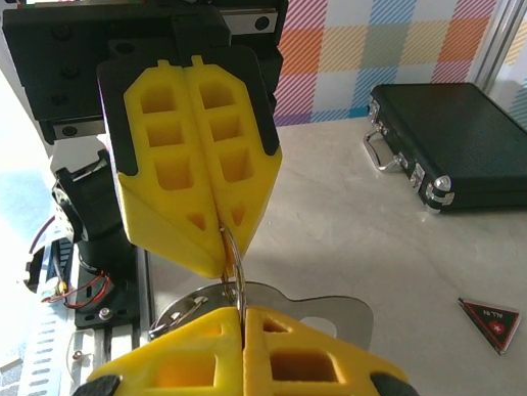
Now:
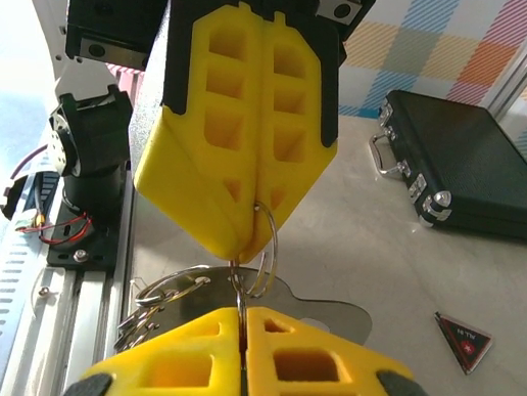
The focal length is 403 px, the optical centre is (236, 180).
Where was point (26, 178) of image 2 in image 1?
[43, 249]
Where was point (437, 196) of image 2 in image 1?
[437, 183]
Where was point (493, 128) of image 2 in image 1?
[483, 101]
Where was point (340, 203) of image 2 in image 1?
[345, 208]
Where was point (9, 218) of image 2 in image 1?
[34, 291]
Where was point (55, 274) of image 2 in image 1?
[85, 336]
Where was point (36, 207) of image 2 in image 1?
[57, 275]
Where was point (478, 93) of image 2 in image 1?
[461, 69]
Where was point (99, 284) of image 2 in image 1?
[128, 337]
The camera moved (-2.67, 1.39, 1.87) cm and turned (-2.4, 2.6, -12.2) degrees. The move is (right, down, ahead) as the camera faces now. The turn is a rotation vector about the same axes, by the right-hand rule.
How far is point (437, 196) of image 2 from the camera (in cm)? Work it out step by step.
Match in image 1: (437, 183)
Lens distortion: small
Corrected for the turn = (437, 183) rotated by (2.4, -2.6, 12.2) degrees = (411, 206)
Parallax in x = 411 - 437 = -26 px
Pixels from centre = 411 - 236 = 175 px
Depth = (focal length * move right - pixels from centre * move ahead) / parallax = (403 * (-2.67) - 175 * 1.87) / (-26) = (-1076.01 - 327.25) / (-26) = -1403.26 / (-26) = 54.0 cm
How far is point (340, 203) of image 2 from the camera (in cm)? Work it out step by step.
Match in image 1: (345, 208)
Lens distortion: small
Corrected for the turn = (345, 208) rotated by (2.4, -2.6, 12.2) degrees = (319, 211)
Parallax in x = 319 - 340 = -21 px
Pixels from centre = 319 - 236 = 83 px
Depth = (focal length * move right - pixels from centre * move ahead) / parallax = (403 * (-2.67) - 83 * 1.87) / (-21) = (-1076.01 - 155.21) / (-21) = -1231.22 / (-21) = 58.6 cm
